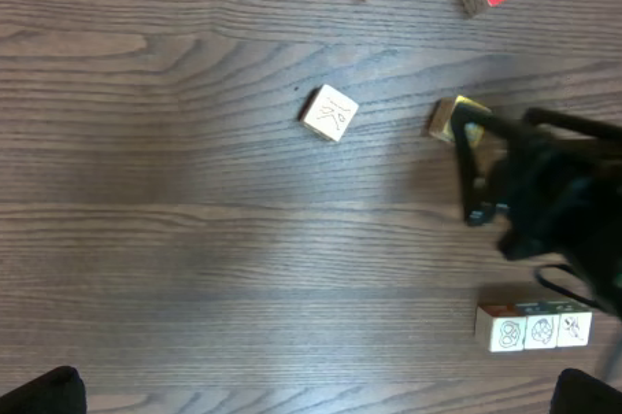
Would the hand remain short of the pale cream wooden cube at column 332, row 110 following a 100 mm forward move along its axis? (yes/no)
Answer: Yes
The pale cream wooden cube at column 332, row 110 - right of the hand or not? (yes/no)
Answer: Yes
